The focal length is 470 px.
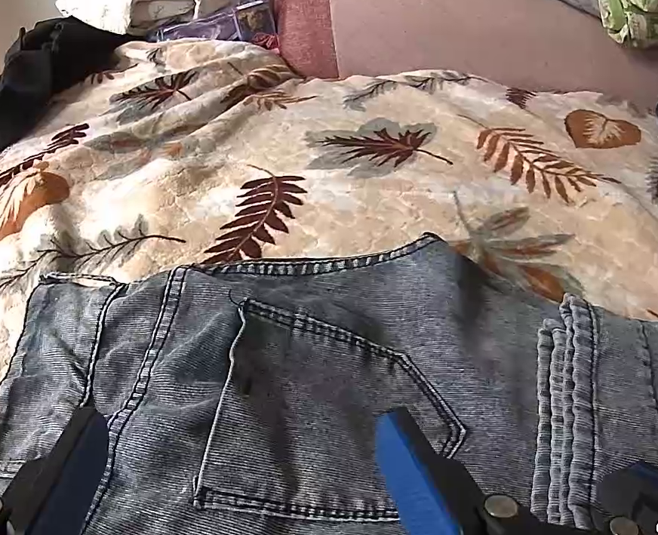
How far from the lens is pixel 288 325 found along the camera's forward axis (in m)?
0.25

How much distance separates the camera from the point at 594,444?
209 mm

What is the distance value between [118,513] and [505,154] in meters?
0.47

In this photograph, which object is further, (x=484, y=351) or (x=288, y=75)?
(x=288, y=75)

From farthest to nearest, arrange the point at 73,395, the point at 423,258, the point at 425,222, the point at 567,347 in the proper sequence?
the point at 425,222 > the point at 423,258 > the point at 567,347 > the point at 73,395

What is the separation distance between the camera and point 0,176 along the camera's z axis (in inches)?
18.93

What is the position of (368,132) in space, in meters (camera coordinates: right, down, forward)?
(0.048, -0.151, 0.505)

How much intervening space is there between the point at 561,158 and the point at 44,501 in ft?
1.72

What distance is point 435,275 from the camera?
28.7 cm

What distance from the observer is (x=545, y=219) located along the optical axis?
1.270ft

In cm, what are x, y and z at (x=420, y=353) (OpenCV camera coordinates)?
(5.3, 4.8, 25.6)

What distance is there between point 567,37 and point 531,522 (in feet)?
2.44

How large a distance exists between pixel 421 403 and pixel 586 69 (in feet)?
2.15

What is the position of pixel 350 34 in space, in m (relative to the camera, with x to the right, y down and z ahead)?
(0.046, -0.354, 0.646)

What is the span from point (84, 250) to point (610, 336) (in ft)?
1.36

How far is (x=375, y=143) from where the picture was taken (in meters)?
0.49

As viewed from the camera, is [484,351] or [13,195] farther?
[13,195]

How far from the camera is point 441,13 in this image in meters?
0.61

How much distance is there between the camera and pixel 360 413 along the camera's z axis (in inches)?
8.95

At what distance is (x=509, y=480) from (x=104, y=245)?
357 millimetres

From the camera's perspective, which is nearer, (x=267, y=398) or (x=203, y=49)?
(x=267, y=398)

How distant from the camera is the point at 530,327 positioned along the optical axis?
277mm

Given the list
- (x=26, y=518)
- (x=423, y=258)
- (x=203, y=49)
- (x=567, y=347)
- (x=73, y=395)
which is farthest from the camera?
(x=203, y=49)
